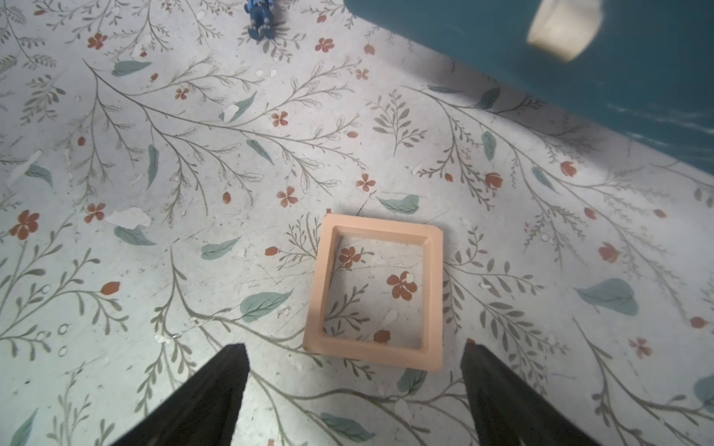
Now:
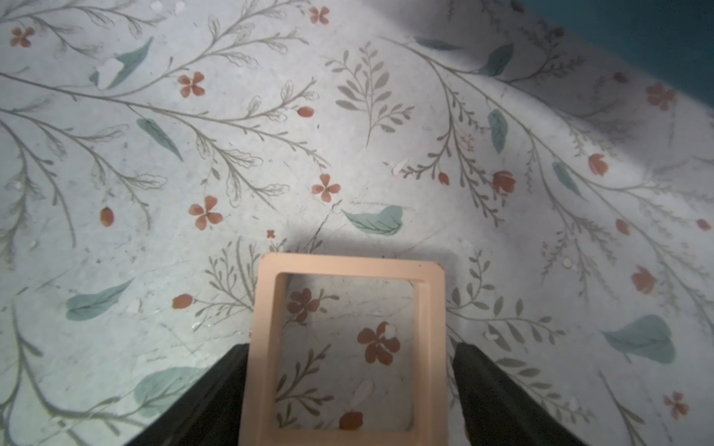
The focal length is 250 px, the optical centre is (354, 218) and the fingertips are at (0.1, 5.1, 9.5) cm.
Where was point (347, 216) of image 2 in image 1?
[380, 201]
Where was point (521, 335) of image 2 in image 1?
[508, 286]
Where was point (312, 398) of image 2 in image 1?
[355, 318]
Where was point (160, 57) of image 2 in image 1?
[260, 102]
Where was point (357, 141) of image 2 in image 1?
[387, 153]
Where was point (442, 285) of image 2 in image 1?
[445, 240]
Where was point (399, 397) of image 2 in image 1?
[416, 323]
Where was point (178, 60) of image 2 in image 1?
[271, 104]
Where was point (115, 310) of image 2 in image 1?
[229, 254]
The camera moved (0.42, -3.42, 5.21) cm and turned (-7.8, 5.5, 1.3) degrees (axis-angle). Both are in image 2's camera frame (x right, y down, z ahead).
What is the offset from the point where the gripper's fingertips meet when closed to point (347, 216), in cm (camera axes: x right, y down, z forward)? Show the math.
Match in image 1: (380, 201)
Lens distortion: small
With the camera's turn undone = (380, 201) rotated by (7.8, -5.5, -1.3) degrees = (355, 166)
Disparity in y = 166 - 216 = -50 px
Pixels from centre = 166 - 218 = -52 px
Depth = (focal length × move down - pixels from centre × move ahead) / disparity = (250 × (-3.42) - (-52) × 5.21) / (-50) = (-855 - (-270.92)) / (-50) = -584.08 / (-50) = 11.7 cm
Right of the camera = (x - centre x) × depth / focal length = (347 - 354) × 11.7 / 250 = -0.3 cm
Down from the camera = (y - centre y) × depth / focal length = (216 - 218) × 11.7 / 250 = -0.1 cm
Offset = (right, down, depth) - fingertips = (-0.3, -0.1, 11.7) - (0.1, 5.1, 9.5) = (-0.4, -5.2, 2.2) cm
Is that point where the fingertips would close? no
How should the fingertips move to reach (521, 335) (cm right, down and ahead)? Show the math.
Match in image 1: (508, 286)
Lens distortion: small
With the camera's turn undone = (508, 286) rotated by (7.8, -5.5, -1.3) degrees = (474, 245)
Disparity in y = 245 - 335 = -90 px
Pixels from centre = 245 - 218 = 27 px
Depth = (focal length × move down - pixels from centre × move ahead) / disparity = (250 × (-3.42) - 27 × 5.21) / (-90) = (-855 - 140.67) / (-90) = -995.67 / (-90) = 11.1 cm
Right of the camera ≈ 7.4 cm
Down from the camera ≈ 4.8 cm
Offset = (right, down, depth) - fingertips = (7.4, 4.8, 11.1) - (0.1, 5.1, 9.5) = (7.3, -0.3, 1.6) cm
Is that point where the fingertips would close? no
